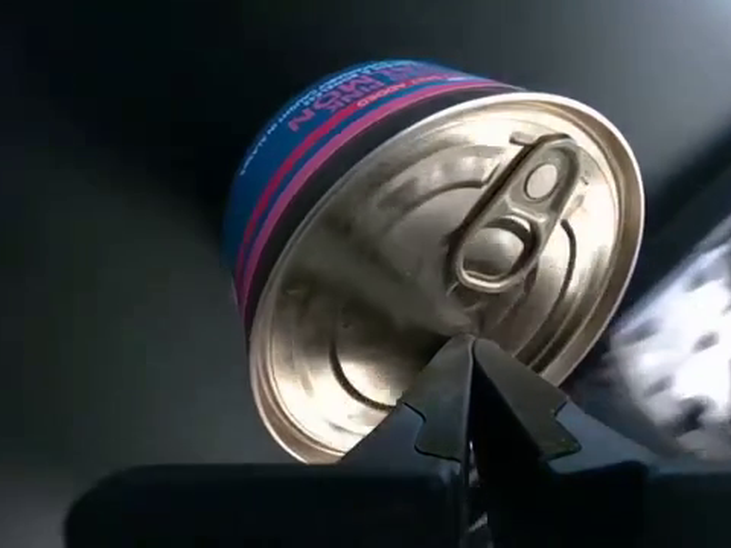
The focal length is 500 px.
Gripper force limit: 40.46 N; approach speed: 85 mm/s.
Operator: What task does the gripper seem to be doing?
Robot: It seems to be reaching for a can, perhaps to pick it up.
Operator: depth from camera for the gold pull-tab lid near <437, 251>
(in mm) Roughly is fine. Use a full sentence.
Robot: The depth at the gold pull-tab lid near <437, 251> is 99 millimetres.
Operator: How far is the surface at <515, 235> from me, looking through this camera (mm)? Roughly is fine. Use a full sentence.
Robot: Judging by eye, the surface at <515, 235> is 104 millimetres from the camera.
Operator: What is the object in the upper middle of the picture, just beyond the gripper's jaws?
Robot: It is a metal food can with a pull-tab lid and a blue and pink label.
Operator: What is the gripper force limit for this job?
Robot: 40.46 N
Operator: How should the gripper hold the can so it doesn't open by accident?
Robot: Grip its sides or rim, avoiding the pull tab.
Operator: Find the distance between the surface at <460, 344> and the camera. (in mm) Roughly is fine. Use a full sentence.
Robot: From the lens, the surface at <460, 344> is about 97 millimetres away.
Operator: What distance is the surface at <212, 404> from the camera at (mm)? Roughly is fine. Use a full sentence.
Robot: In camera coordinates, the surface at <212, 404> has a depth of 140 millimetres.
